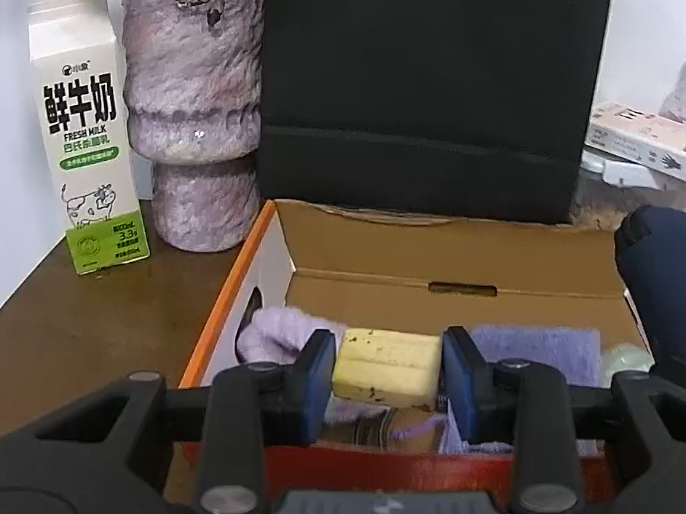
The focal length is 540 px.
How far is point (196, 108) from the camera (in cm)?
38.9
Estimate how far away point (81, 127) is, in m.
0.371
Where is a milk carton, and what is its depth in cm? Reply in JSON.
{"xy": [87, 130], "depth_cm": 37.4}
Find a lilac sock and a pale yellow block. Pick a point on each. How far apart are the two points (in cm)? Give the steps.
Lilac sock: at (280, 332), depth ≈ 31.0 cm
Pale yellow block: at (387, 367), depth ≈ 13.7 cm
Offset across the image ≈ 7.1 cm
Depth offset = 31.0 - 13.7 = 17.3 cm
Total distance = √(offset across the image² + depth offset²) = √(7.1² + 17.3²) = 18.7 cm
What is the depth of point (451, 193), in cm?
42.2
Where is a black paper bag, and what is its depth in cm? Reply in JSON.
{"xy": [437, 50], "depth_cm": 37.6}
